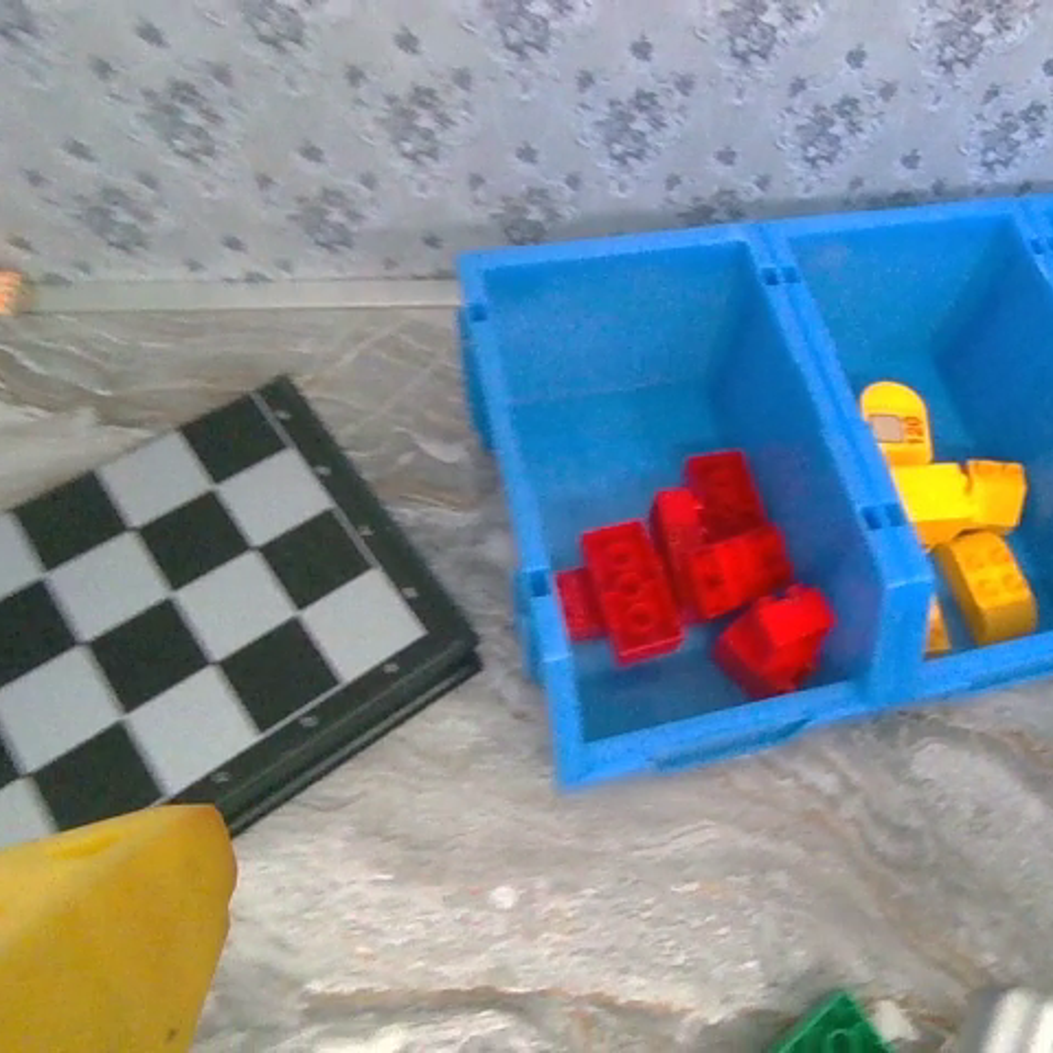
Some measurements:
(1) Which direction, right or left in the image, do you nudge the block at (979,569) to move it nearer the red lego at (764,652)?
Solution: left
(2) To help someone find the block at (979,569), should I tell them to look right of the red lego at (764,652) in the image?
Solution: yes
